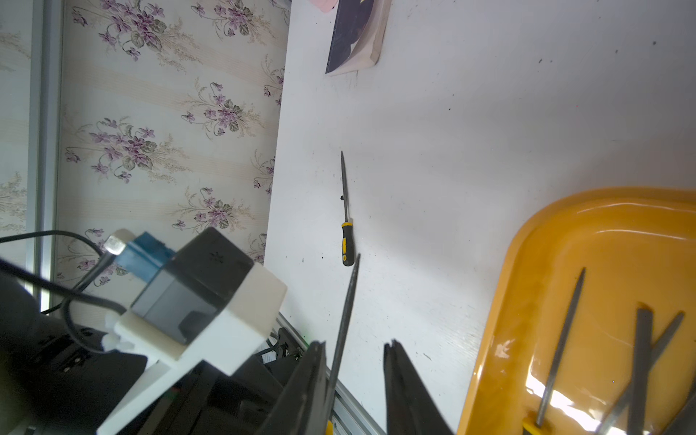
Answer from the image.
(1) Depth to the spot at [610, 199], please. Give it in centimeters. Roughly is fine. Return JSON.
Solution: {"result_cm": 13}
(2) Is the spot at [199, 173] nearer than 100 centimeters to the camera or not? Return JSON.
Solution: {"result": true}
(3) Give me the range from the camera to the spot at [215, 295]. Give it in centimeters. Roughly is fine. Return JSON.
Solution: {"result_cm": 9}
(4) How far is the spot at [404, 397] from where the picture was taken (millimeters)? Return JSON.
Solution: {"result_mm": 68}
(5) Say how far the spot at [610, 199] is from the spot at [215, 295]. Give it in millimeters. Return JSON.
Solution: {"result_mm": 197}
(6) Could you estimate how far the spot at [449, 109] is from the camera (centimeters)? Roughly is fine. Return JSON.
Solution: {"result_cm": 26}
